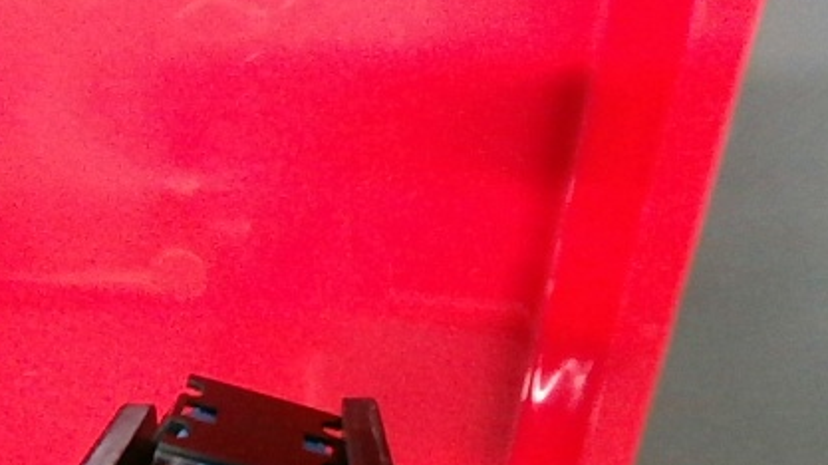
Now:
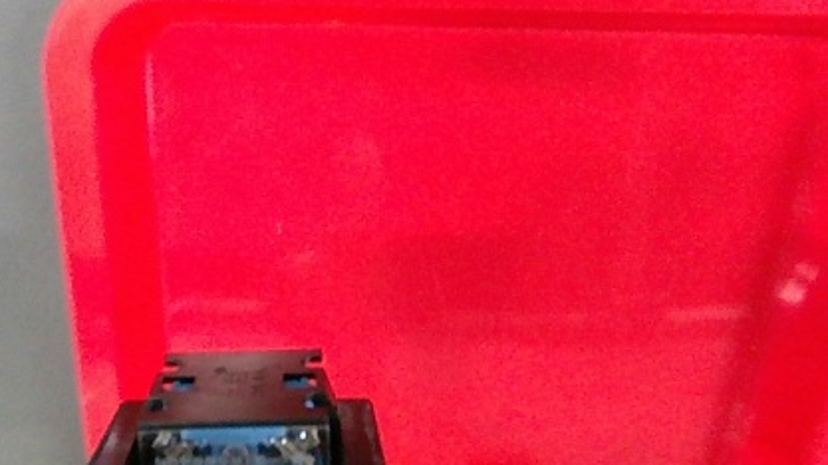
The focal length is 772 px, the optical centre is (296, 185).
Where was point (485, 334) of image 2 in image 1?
[214, 65]
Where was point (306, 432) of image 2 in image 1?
moved
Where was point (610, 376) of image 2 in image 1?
[382, 139]
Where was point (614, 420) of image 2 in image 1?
[390, 206]
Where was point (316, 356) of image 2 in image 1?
moved
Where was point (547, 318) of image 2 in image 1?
[293, 45]
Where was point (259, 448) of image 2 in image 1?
moved
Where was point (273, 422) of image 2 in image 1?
moved
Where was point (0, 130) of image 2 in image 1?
out of view
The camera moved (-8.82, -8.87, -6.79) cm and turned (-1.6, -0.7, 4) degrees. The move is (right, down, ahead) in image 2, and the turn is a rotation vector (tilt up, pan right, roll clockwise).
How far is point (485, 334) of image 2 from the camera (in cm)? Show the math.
Same point in image 1: (214, 65)
Lens distortion: small
Without the rotation = (214, 65) rotated by (1.6, 0.7, -4) degrees = (214, 49)
Disparity in y = 49 - 334 = -285 px
Pixels from centre = 49 - 185 = -136 px
Depth = (focal length * move down - pixels from centre * move ahead) / disparity = (772 * (-8.87) - (-136) * (-6.79)) / (-285) = (-6847.64 - 923.44) / (-285) = -7771.08 / (-285) = 27.3 cm
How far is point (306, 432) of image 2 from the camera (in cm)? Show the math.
Same point in image 1: it moved, so can't triangulate
Depth by eye ~ 13.4 cm
